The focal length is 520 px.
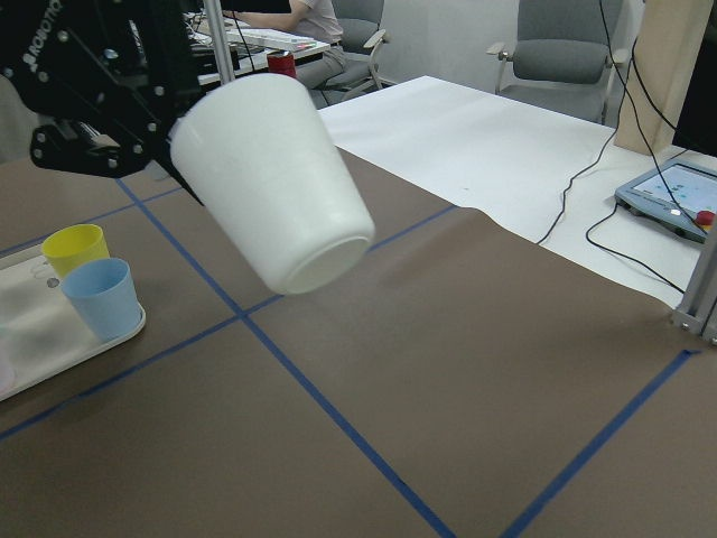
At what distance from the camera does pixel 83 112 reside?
0.308 meters

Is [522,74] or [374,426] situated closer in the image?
[374,426]

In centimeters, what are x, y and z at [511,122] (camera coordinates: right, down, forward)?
(40.5, -38.7, 138.6)

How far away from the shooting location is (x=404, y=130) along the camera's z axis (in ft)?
4.553

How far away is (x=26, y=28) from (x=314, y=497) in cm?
41.1

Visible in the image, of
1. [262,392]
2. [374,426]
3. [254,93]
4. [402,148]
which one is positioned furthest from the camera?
[402,148]

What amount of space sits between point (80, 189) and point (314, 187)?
88.9 centimetres

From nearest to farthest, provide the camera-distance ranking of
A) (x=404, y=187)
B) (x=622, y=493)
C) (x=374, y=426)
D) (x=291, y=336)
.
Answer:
(x=622, y=493) → (x=374, y=426) → (x=291, y=336) → (x=404, y=187)

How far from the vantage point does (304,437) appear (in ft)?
1.696

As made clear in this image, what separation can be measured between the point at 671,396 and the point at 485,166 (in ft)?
2.487

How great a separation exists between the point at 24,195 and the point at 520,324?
937mm

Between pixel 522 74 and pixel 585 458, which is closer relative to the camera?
pixel 585 458

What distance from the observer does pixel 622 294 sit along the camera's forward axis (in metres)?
0.656

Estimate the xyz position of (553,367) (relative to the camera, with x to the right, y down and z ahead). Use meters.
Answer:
(0.213, 0.110, 0.569)

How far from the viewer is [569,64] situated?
7.742 feet

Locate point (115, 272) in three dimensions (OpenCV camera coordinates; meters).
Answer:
(-0.305, 0.007, 0.649)

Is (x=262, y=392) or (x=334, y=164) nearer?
(x=334, y=164)

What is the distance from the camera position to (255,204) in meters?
0.279

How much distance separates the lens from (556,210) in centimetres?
102.3

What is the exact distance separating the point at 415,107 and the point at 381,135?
8.66 inches

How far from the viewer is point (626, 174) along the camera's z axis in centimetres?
112.0

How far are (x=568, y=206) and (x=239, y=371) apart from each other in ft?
2.434

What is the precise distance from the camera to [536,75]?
2.477m
